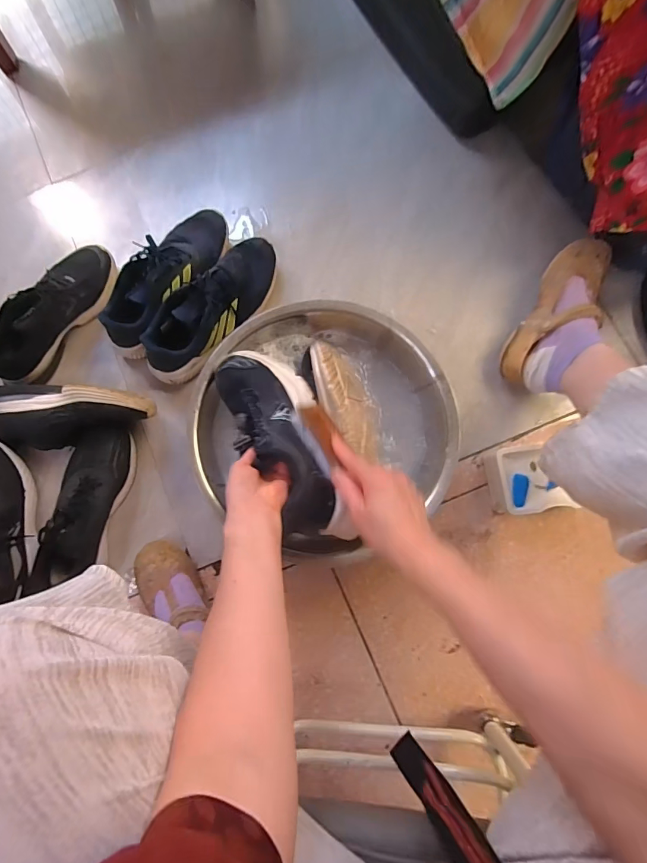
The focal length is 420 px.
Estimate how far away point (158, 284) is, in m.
0.67
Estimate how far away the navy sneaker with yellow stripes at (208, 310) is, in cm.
71.0
